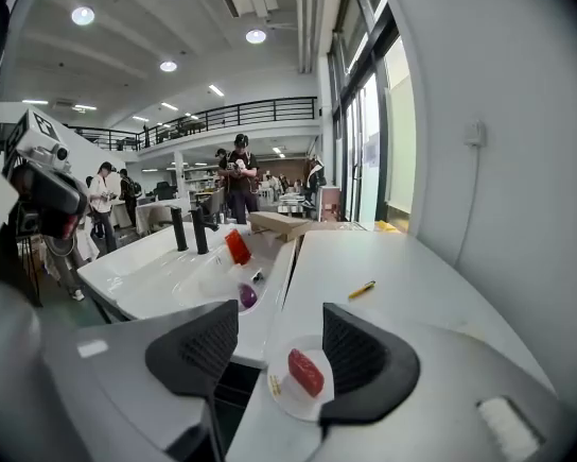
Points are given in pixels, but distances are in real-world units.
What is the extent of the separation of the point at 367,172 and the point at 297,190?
9.119 feet

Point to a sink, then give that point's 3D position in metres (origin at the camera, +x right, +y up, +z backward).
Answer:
[171, 267], at (-0.399, -0.128, -0.466)

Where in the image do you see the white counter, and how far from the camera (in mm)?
(418, 287), 390 mm

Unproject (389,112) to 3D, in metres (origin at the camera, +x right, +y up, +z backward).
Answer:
(1.087, 1.235, -1.286)

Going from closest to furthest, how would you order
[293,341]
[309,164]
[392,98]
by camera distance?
[293,341]
[392,98]
[309,164]

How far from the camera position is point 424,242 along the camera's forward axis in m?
0.69

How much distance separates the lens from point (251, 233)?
2.516 feet

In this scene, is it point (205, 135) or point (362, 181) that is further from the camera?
point (205, 135)

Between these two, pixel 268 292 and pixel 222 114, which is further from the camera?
pixel 222 114

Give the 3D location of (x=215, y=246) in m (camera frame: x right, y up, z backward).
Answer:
(-0.301, -0.068, -0.627)

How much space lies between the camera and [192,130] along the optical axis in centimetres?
469.8

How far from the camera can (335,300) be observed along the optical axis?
1.264 ft

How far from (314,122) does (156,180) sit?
6.86 meters

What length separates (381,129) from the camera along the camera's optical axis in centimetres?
141.7

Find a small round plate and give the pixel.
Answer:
(286, 403)

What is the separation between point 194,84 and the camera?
366.4cm

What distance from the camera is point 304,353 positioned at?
0.825 ft

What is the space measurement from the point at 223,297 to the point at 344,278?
1.310 feet

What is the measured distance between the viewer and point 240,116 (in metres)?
4.36

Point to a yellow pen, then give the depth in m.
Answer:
(362,289), 0.403 m

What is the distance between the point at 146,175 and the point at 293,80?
6.96m
